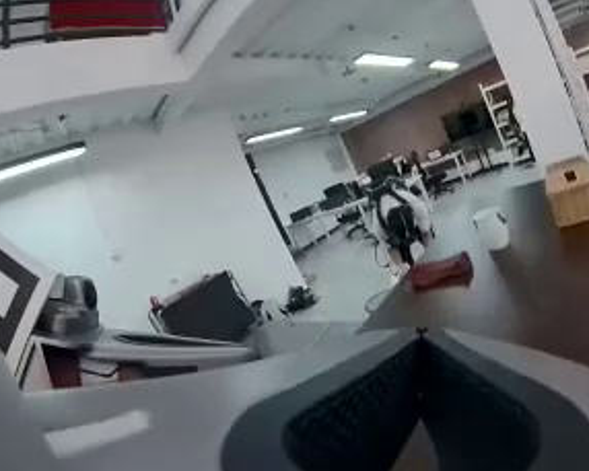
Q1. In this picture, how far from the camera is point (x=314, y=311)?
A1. Estimated at 3.53 m.

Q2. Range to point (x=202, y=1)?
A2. Maybe 1.84 m.

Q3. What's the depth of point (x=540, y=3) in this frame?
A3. Roughly 0.68 m from the viewpoint.

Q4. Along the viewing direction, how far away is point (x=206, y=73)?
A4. Approximately 2.41 m.

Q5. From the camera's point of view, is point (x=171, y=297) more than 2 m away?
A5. yes

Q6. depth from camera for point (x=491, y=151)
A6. Maybe 4.10 m.

